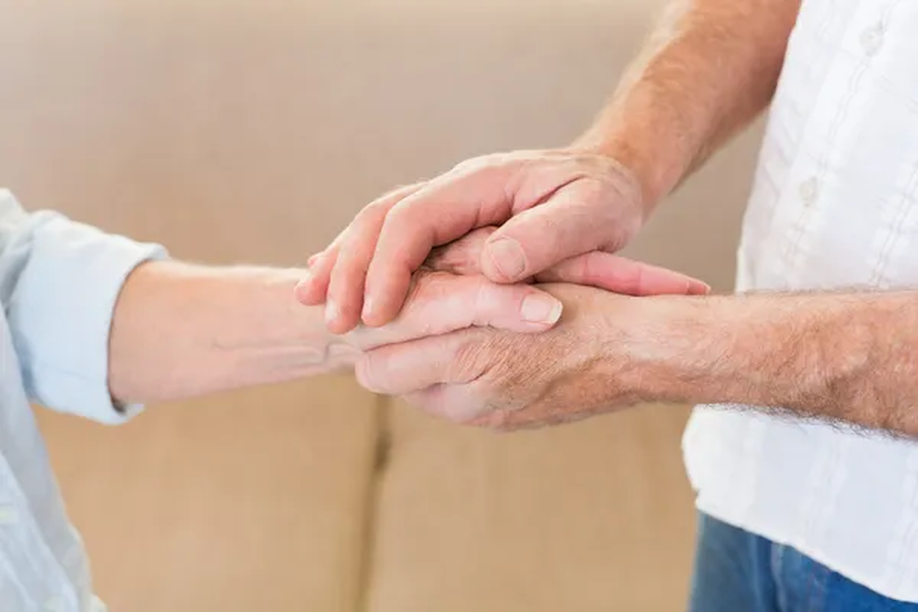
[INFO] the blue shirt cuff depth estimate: 73.0 centimetres
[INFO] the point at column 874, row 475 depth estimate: 73.1 centimetres
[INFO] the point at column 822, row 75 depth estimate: 74.3 centimetres
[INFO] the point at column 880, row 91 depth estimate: 70.2 centimetres
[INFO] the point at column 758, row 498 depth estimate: 78.8 centimetres
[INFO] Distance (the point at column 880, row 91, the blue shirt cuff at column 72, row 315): 41.3 centimetres
